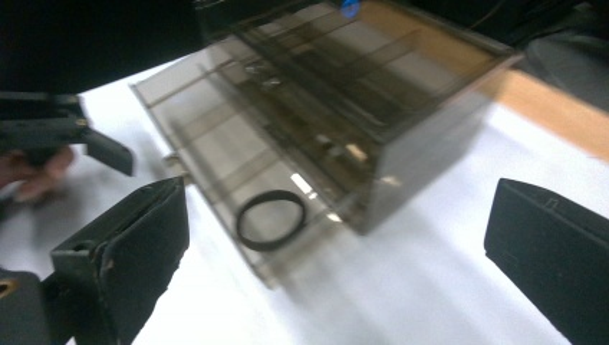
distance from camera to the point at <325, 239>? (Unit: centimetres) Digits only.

24.1

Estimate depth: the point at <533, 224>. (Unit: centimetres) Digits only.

7.4

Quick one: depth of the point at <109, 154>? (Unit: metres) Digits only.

0.222

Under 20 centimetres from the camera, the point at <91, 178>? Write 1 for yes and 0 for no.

0

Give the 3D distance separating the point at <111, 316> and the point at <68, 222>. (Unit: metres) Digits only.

0.266

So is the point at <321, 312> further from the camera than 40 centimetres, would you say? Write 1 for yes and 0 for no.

0

